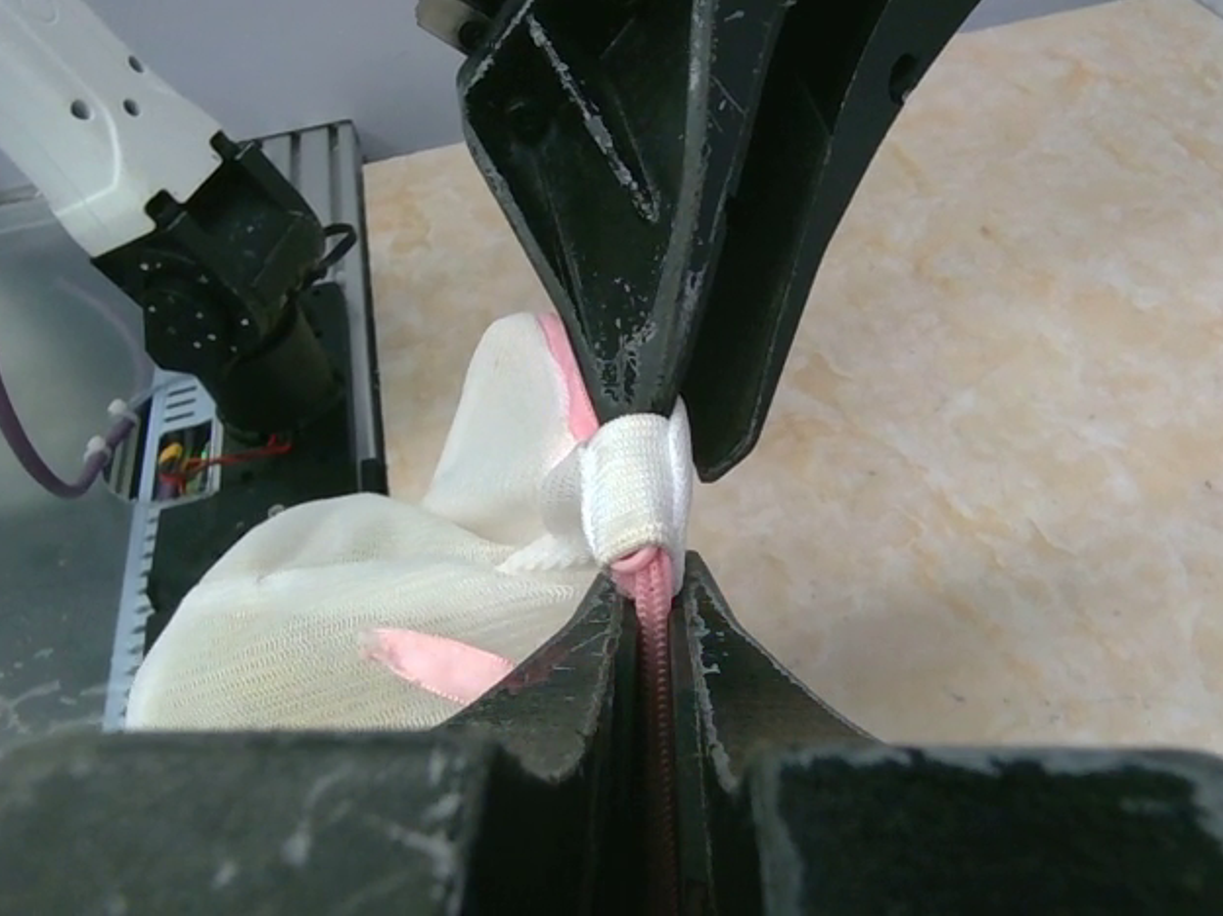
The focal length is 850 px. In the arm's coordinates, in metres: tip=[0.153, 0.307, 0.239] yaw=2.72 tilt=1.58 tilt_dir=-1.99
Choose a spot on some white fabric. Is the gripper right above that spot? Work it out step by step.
White fabric: pixel (449, 564)
Spot straight below the gripper: (661, 568)
Offset right in the image ≈ -0.040 m
Offset up in the image ≈ 0.007 m
Image right, in the arm's axes = (cos(yaw), sin(yaw)) = (cos(2.72), sin(2.72)) = (-0.912, 0.409)
Image up, in the arm's axes = (-sin(yaw), cos(yaw)) = (-0.409, -0.912)
Move = offset right · image right + offset up · image up = -0.040 · (-0.912, 0.409) + 0.007 · (-0.409, -0.912) = (0.034, -0.023) m
Goal = tip + move = (0.153, 0.307) + (0.034, -0.023) = (0.187, 0.284) m
Length of the move = √(0.034² + (-0.023)²) = 0.041 m
Lined up (within 0.02 m)? 0.041 ≥ 0.02, so no
